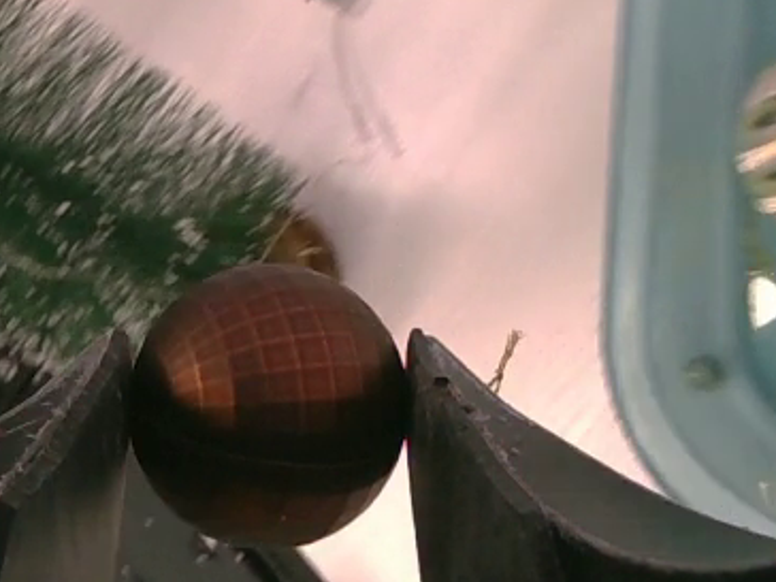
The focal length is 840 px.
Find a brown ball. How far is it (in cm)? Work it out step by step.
Pixel: (269, 386)
Edge pixels: (268, 265), (268, 542)
Size in pixels = 542 - 265 = 277 px
True size ≈ 4.4 cm
Distance from the camera = focal length × true size / size in pixels = 840 × 4.4 / 277 = 13.3 cm
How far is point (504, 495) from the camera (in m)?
0.082
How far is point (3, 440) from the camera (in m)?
0.095
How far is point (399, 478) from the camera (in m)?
0.398
